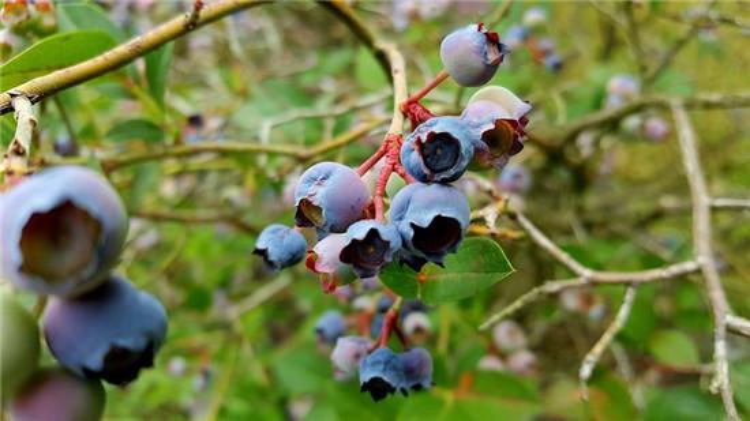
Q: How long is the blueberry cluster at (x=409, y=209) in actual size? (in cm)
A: Roughly 5.3 cm.
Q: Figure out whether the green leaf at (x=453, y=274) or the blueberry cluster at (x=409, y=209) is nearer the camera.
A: The blueberry cluster.
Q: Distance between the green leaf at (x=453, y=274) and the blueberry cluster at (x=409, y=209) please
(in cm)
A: The distance is about 3.1 cm.
